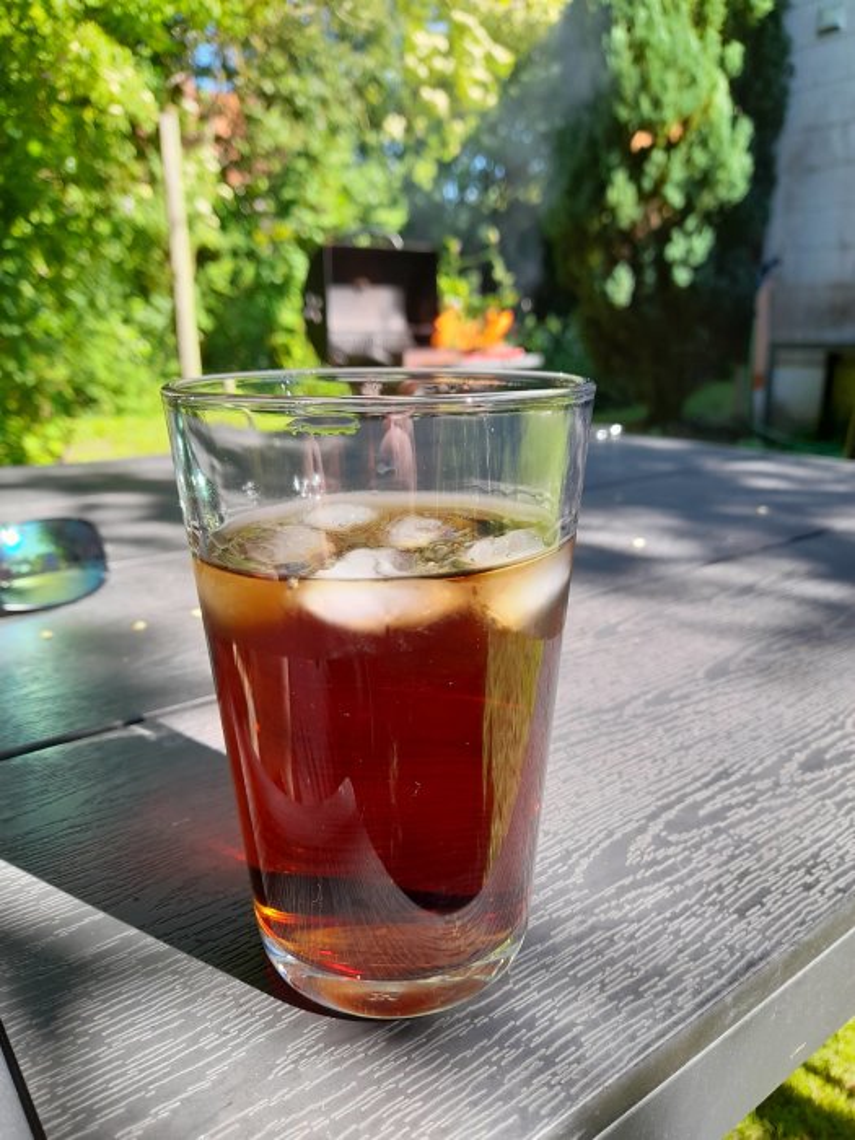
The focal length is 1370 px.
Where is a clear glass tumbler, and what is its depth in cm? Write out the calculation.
Position in the image: (383, 657)
Edges: (373, 368), (398, 1013)
Size in pixels = sqrt((398 - 373)^2 + (1013 - 368)^2) = 645 px
Physical size: about 13.2 cm
Depth = focal length * physical size / size in pixels = 1370 * 13.2 / 645 = 28.0 cm
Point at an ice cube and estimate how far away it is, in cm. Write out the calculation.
Position in the image: (381, 603)
Edges: (302, 603), (463, 601)
Size in pixels = sqrt((463 - 302)^2 + (603 - 601)^2) = 161 px
Physical size: about 3.2 cm
Depth = focal length * physical size / size in pixels = 1370 * 3.2 / 161 = 27.2 cm
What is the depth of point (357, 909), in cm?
28.0
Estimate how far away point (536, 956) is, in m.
0.30
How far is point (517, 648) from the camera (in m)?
0.28
